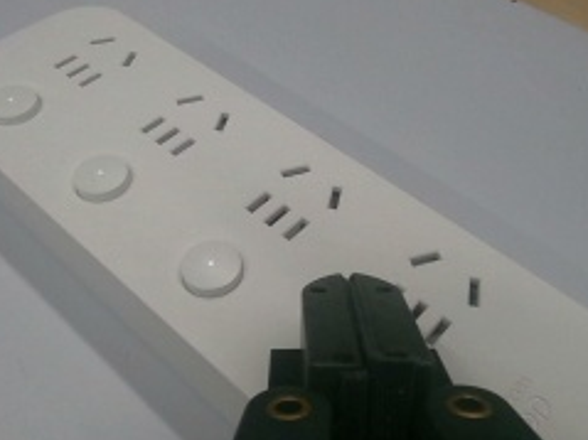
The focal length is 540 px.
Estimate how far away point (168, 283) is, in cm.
12.2
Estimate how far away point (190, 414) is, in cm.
13.8
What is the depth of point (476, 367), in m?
0.111
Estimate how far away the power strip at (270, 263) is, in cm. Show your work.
True size ~ 7.0 cm
Opposite edges: (195, 382), (340, 154)
Size in the image = sqrt((340 - 195)**2 + (382 - 154)**2) = 270 px
Distance from the camera = focal length * true size / size in the image = 540 * 7.0 / 270 = 14.0 cm
